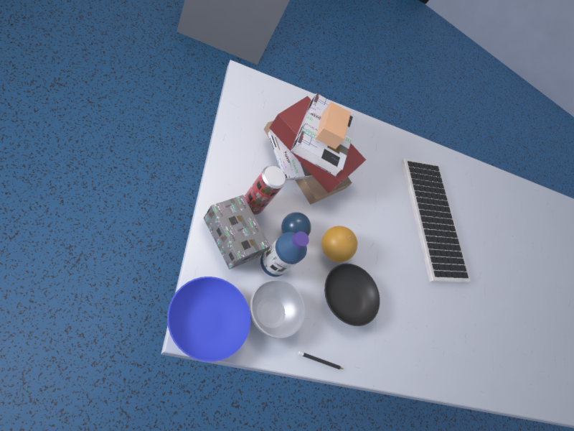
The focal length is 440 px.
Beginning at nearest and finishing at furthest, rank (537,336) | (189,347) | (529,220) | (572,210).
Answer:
(189,347), (537,336), (529,220), (572,210)

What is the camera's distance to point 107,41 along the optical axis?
2148mm

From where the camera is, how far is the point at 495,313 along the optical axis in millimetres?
1164

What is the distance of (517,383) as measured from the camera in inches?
43.09

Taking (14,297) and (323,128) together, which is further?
(14,297)

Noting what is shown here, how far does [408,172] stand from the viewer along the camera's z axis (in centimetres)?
123.3

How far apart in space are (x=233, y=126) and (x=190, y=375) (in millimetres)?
1040

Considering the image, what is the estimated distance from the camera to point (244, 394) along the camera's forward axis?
1.718m

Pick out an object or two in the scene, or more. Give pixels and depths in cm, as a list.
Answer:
- bowl [277,309]: 91.1 cm
- pen [319,360]: 89.8 cm
- bottle [284,253]: 85.7 cm

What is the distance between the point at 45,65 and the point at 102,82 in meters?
0.240

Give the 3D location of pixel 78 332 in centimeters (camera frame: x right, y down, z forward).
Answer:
(-74.2, 41.8, 157.4)

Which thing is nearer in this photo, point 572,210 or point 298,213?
point 298,213

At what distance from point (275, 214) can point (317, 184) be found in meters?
0.131

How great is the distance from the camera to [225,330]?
0.849m

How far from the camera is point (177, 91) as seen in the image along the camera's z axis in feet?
7.192

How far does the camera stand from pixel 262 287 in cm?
89.3

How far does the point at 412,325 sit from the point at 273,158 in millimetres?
516

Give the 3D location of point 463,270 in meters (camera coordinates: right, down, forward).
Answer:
(0.461, 0.144, 1.157)
